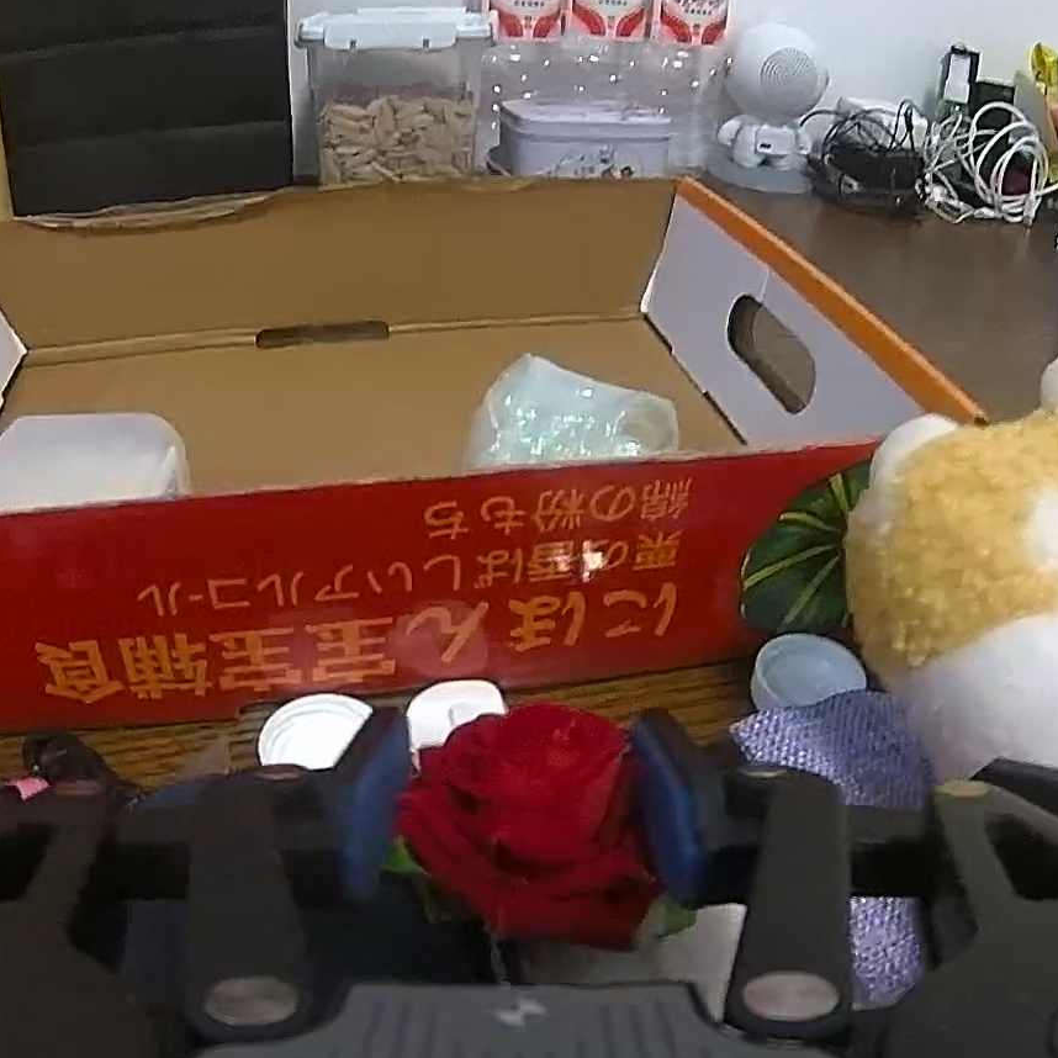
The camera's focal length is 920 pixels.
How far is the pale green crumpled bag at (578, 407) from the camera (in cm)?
25.0
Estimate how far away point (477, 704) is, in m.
0.217
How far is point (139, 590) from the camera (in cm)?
18.5
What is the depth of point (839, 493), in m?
0.214
